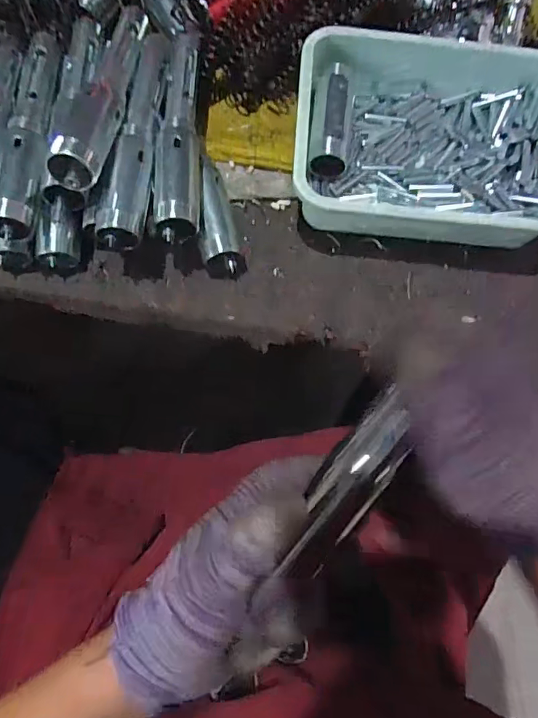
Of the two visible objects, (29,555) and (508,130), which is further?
(29,555)

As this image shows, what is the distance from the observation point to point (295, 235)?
12.59 inches

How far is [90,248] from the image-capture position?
305 millimetres

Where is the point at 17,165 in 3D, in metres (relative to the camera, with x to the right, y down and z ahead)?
(-0.141, -0.108, 0.273)

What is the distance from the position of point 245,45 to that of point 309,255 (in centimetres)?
13.7

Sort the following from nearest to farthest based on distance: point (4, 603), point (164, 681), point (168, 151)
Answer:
point (164, 681) → point (168, 151) → point (4, 603)

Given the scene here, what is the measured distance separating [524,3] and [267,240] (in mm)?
248

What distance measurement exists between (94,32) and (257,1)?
10.6 centimetres

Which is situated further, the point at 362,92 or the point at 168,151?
the point at 362,92

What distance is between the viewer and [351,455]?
22.6 centimetres

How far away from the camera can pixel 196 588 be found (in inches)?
8.08

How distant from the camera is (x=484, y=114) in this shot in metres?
0.327

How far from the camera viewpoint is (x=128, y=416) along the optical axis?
792mm

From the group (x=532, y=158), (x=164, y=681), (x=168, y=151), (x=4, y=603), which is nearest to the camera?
(x=164, y=681)

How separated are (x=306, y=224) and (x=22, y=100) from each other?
0.616 ft

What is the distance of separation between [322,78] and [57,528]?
409 millimetres

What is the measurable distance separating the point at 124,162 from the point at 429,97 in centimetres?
21.2

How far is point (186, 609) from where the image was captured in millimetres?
206

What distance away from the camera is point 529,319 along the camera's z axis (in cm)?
31.1

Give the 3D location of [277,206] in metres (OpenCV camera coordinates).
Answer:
(0.005, -0.101, 0.322)

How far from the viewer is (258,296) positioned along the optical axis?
311 millimetres

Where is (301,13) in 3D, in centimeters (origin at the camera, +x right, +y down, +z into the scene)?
(2.0, -21.5, 30.3)

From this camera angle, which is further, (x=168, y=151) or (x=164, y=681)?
(x=168, y=151)
